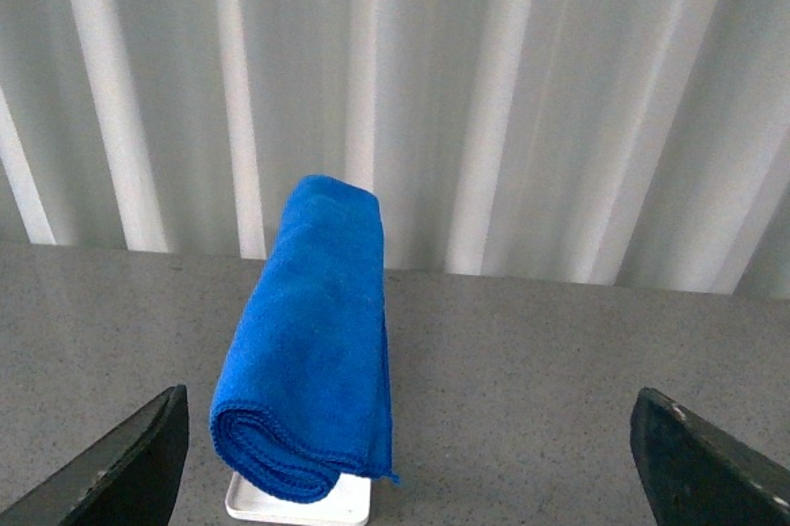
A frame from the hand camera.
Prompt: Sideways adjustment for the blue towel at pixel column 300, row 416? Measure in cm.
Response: 3.9 cm left.

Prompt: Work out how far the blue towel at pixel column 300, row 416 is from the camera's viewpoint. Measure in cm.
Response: 29.2 cm.

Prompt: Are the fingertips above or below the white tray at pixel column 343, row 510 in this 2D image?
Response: Above.

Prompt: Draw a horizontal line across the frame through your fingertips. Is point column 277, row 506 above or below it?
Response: Below.

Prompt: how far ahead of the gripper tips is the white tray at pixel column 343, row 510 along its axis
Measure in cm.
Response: 19.0 cm.

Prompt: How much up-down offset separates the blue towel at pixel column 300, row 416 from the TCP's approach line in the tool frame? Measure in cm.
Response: 13.3 cm down.

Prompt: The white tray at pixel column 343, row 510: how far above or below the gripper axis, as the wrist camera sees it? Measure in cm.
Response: 27.0 cm down.

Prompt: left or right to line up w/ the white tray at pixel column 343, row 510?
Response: Left.

